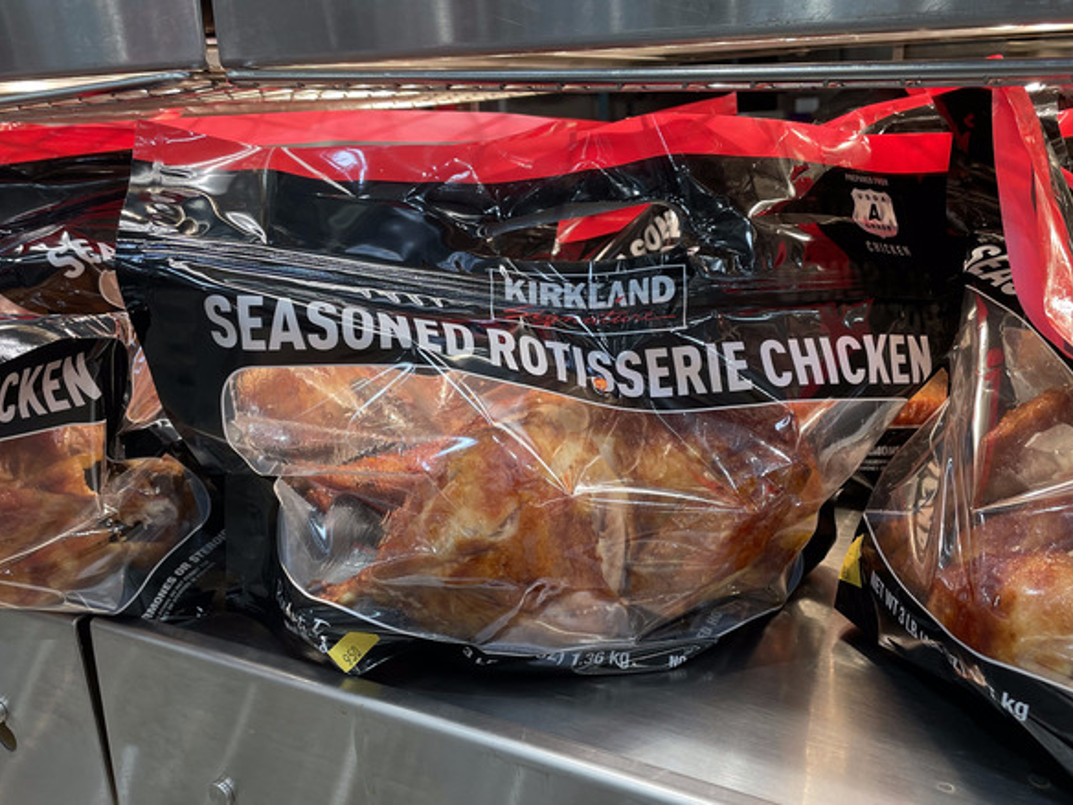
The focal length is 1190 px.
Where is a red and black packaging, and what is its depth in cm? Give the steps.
Position in the image: (537, 372)
Edge pixels: (162, 394), (941, 342)
Span in the image = √((941 - 162)² + (394 - 342)²) = 781 px
Physical span ≈ 33.0 cm
Distance from the camera = focal length · physical span / span in the image = 1190 · 33.0 / 781 = 50.3 cm
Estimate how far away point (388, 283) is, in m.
0.498
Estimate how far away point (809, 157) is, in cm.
53.8
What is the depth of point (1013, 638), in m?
0.435
